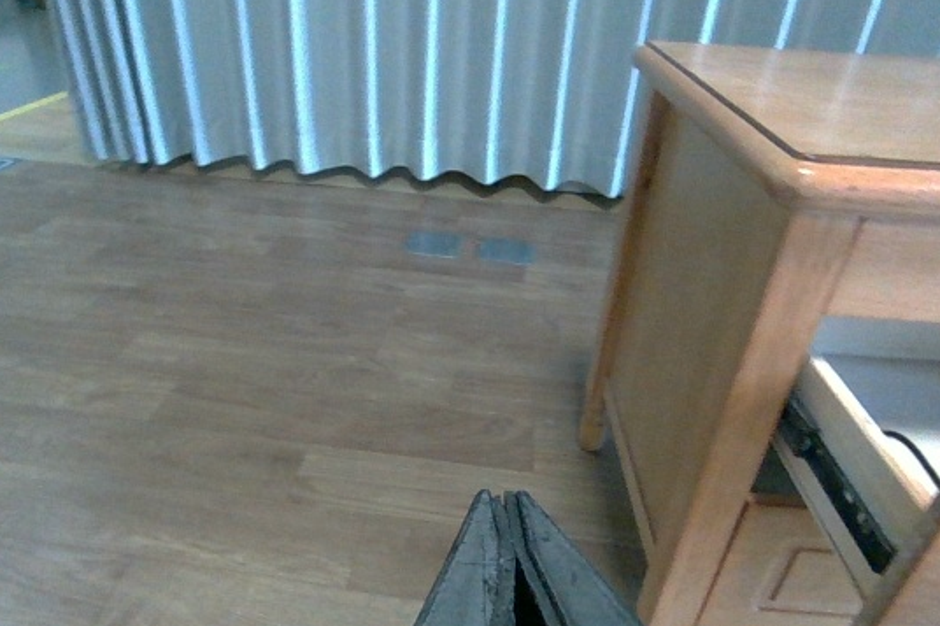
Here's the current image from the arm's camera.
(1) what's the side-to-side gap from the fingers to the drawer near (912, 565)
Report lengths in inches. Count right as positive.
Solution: 9.2
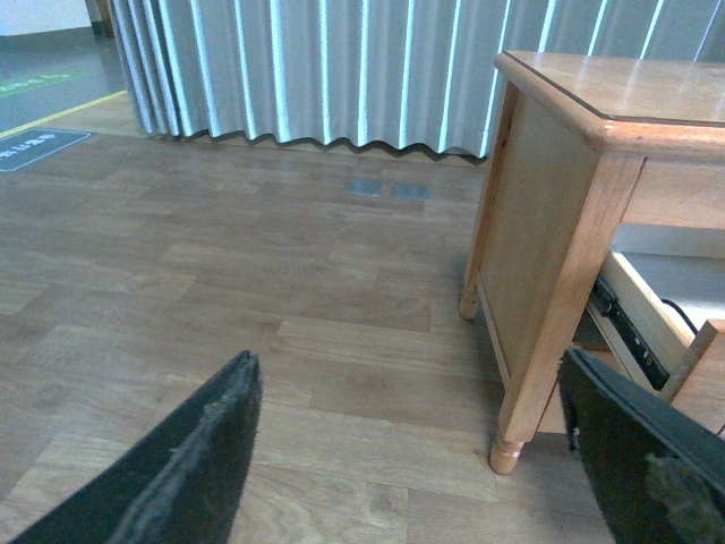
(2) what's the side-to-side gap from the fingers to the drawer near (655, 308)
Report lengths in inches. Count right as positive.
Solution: 9.4
